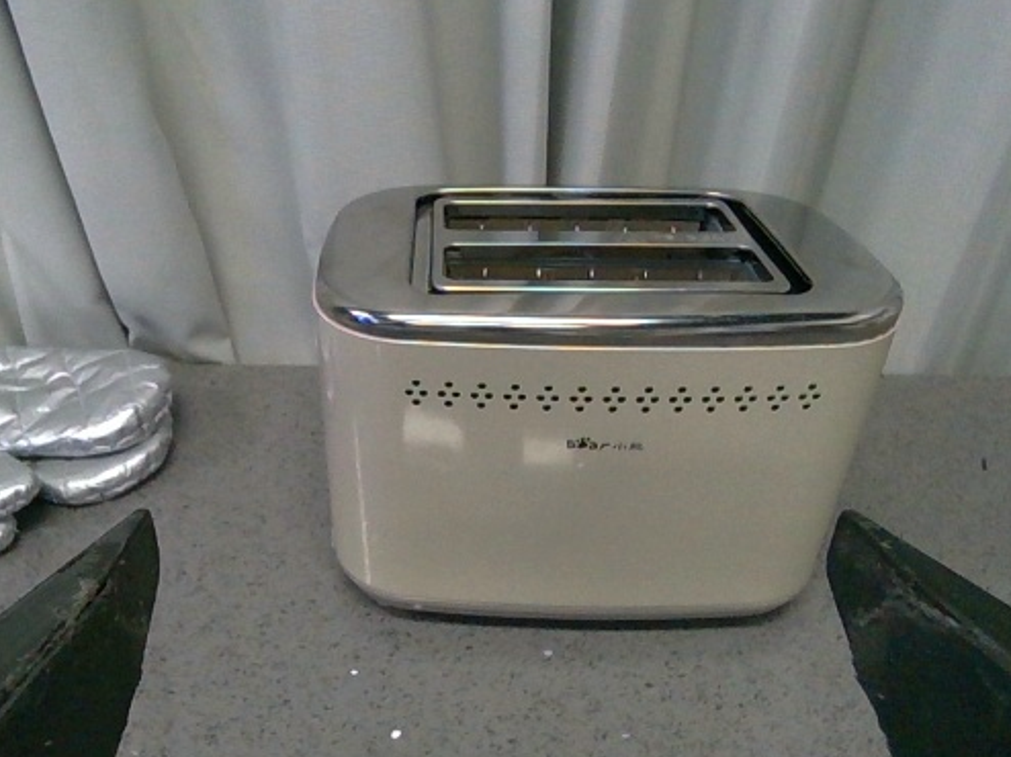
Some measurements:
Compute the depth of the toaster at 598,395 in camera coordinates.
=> Roughly 33.0 cm from the viewpoint.
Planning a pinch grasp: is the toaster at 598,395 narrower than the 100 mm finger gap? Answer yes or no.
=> no
